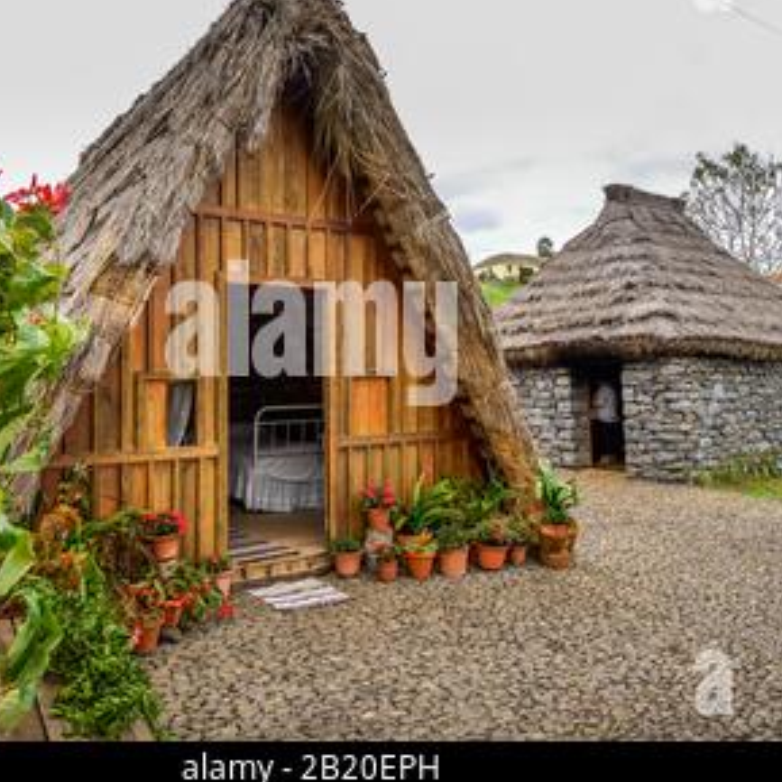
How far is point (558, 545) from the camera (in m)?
5.312
